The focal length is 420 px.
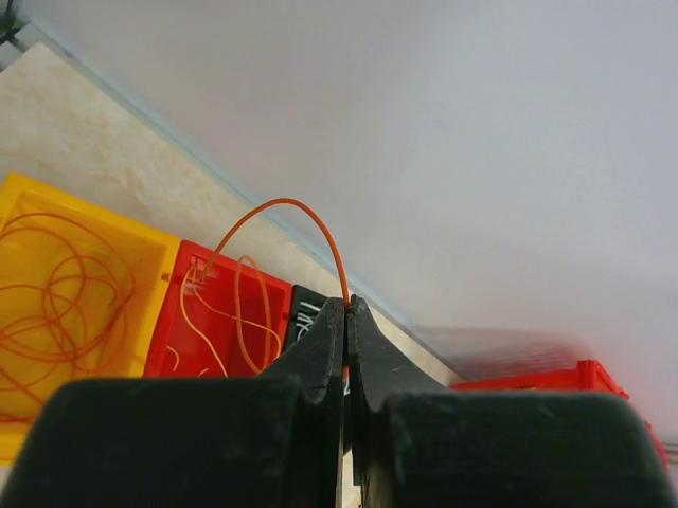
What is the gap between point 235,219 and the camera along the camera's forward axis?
0.475 m

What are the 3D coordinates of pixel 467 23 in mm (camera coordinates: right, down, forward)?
(81, -151, 268)

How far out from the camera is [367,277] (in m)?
0.593

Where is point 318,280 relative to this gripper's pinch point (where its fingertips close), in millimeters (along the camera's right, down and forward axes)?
(-36, 16, 402)

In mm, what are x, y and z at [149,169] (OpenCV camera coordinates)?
(-195, -85, 412)

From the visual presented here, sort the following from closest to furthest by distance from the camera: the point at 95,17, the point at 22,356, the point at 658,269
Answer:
the point at 22,356 < the point at 95,17 < the point at 658,269

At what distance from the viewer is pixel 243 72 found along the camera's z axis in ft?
1.152

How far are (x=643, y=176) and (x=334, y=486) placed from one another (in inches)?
14.41

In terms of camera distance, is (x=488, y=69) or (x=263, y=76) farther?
(x=263, y=76)

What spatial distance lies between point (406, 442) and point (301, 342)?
7.1cm

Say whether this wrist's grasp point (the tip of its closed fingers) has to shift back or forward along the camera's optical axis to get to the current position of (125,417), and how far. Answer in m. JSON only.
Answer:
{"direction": "back", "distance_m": 0.117}

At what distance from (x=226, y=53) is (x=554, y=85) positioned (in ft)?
0.835

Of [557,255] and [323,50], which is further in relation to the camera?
[557,255]

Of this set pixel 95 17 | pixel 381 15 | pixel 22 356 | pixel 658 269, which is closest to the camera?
pixel 381 15

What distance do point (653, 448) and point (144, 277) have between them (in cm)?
35.3

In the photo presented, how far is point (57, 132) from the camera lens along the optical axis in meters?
0.358

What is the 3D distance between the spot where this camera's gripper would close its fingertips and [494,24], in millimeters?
224

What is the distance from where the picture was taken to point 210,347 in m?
0.419

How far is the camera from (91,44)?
37.0 centimetres

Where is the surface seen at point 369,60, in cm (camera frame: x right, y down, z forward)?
(1.9, -14.6, 31.0)

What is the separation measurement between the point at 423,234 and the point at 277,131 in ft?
0.643

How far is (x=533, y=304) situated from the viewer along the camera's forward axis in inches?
20.97

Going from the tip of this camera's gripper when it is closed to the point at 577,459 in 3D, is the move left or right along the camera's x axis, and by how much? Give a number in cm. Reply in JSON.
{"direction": "right", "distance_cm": 1.6}

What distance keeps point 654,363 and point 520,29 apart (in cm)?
53.4

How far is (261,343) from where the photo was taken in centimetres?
39.7

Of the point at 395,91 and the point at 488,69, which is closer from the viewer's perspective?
the point at 488,69

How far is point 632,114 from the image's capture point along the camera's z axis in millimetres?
287
